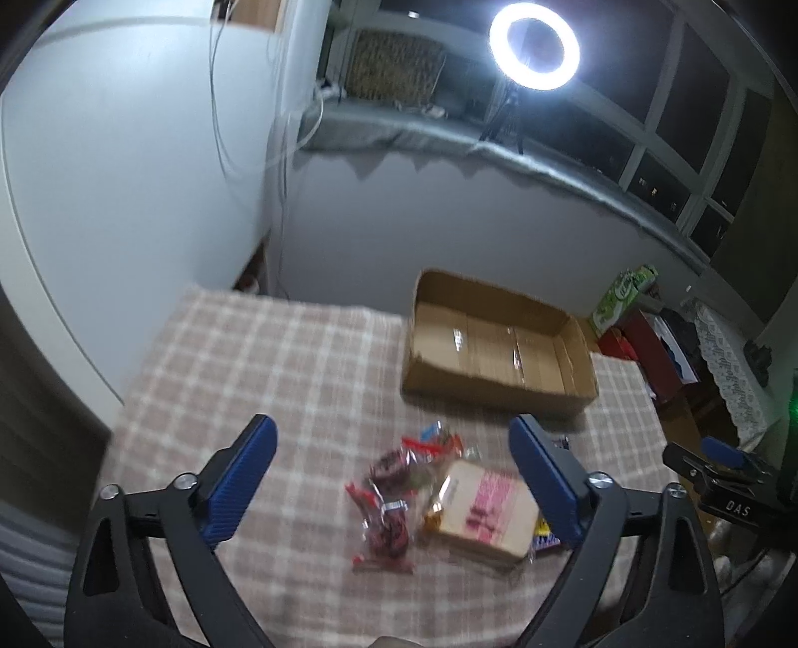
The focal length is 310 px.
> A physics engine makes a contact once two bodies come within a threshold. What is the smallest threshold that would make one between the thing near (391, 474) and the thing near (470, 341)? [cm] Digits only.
8.1
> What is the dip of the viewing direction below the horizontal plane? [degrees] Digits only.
44
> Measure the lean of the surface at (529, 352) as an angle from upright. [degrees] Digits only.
87
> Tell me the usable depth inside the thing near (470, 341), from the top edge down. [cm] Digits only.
5.9
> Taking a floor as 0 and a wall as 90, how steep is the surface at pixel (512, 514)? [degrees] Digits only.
3
